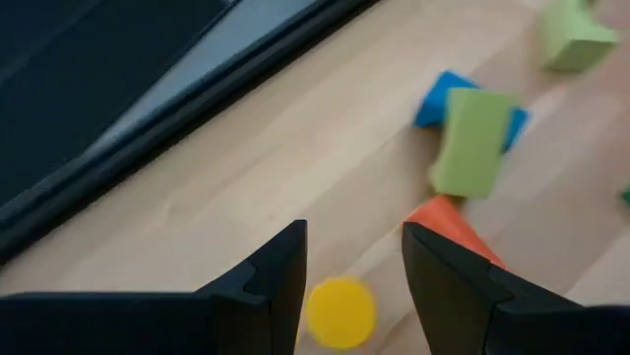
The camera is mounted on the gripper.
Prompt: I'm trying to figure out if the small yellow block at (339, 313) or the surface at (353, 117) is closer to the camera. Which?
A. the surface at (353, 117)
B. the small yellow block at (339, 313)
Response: B. the small yellow block at (339, 313)

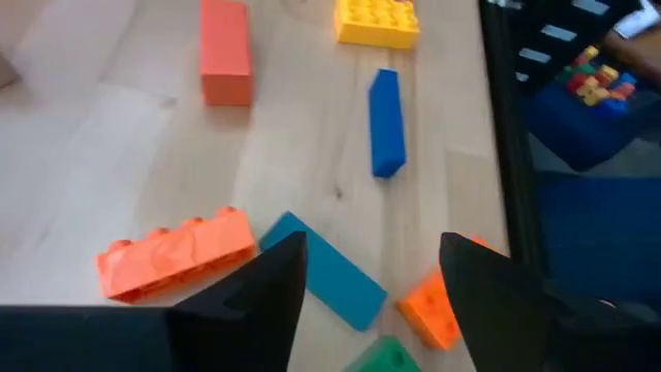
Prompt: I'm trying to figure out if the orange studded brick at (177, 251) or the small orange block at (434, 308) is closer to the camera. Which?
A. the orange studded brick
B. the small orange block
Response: A. the orange studded brick

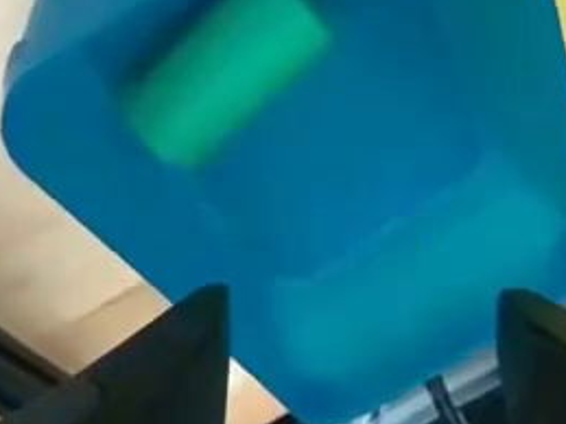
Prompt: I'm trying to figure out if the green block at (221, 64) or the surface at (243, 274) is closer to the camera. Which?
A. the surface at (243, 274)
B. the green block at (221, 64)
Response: B. the green block at (221, 64)

